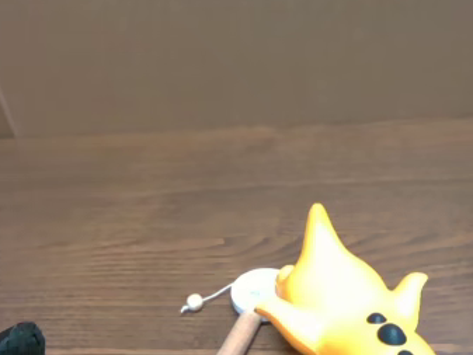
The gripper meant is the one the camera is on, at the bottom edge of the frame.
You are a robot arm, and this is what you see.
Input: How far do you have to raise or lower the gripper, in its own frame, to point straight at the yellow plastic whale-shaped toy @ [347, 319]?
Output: Down 3.8 in.
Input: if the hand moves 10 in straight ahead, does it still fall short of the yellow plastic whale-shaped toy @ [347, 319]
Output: no
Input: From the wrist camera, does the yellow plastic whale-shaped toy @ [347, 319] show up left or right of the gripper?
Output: Right.
